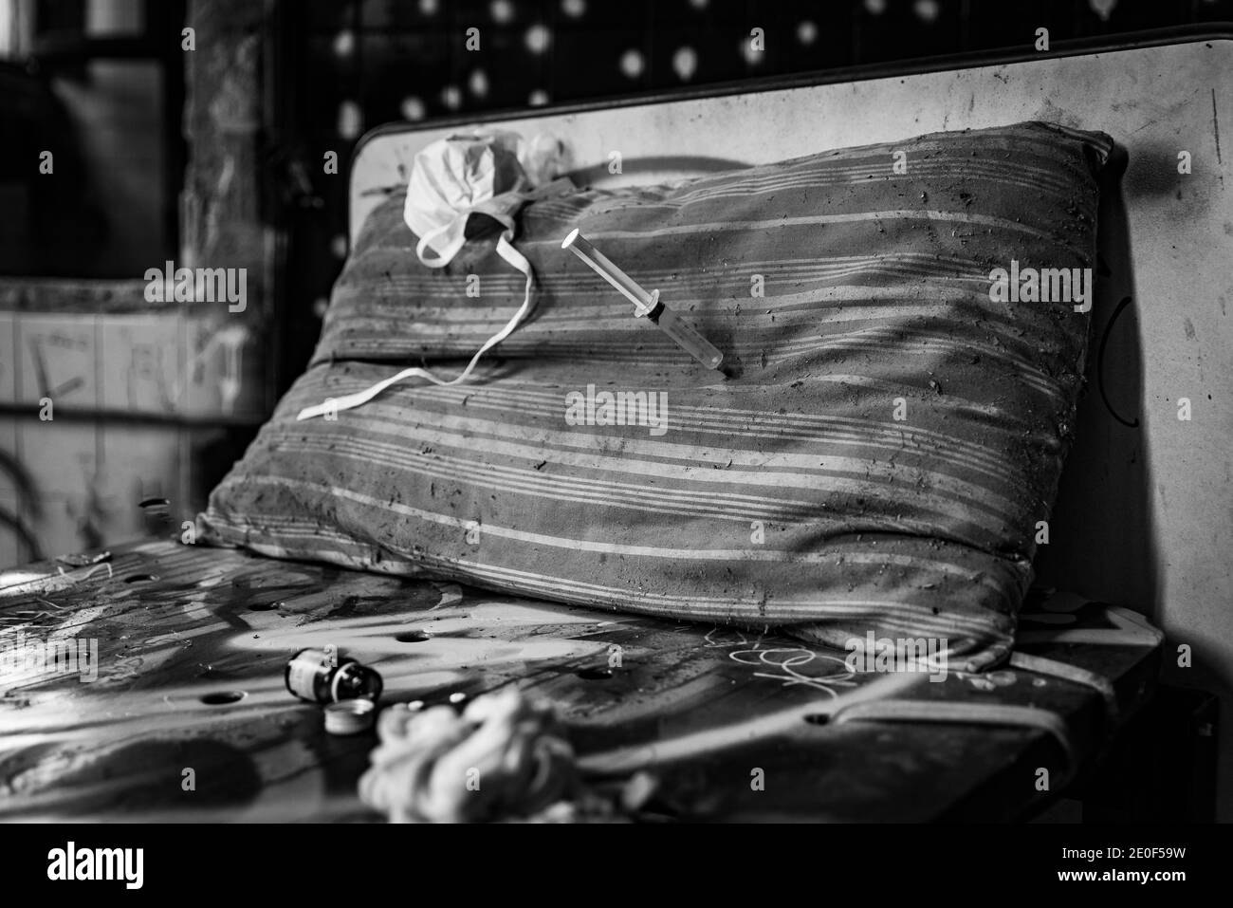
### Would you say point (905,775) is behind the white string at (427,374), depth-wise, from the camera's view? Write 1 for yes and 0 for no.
0

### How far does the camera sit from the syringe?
0.903 m

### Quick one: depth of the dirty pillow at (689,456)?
0.860 m

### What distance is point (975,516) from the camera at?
0.781 m

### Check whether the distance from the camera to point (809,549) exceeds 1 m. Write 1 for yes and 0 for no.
0

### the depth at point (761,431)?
0.842 m

